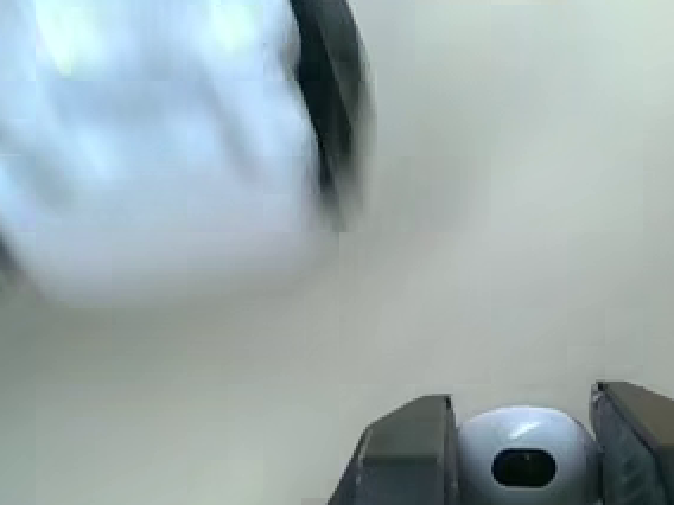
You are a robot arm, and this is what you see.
**Question:** How far from the camera would you say the surface at (207, 160) is? Answer in mm. Leave out the unit.
**Answer:** 139

**Question:** Camera-to-surface at (157, 20) range? Answer in mm. Leave out the unit.
**Answer:** 139

**Question:** Estimate the camera's range to the surface at (414, 406). Answer in mm. Leave out the unit.
**Answer:** 89

**Question:** Which is the closer of the two, the surface at (513, 439) or the surface at (210, 29)?
**Answer:** surface at (513, 439)

**Question:** Range to the surface at (107, 107)? Answer in mm. Leave out the unit.
**Answer:** 138

**Question:** The surface at (176, 88) — depth? Answer in mm. Leave out the unit.
**Answer:** 138

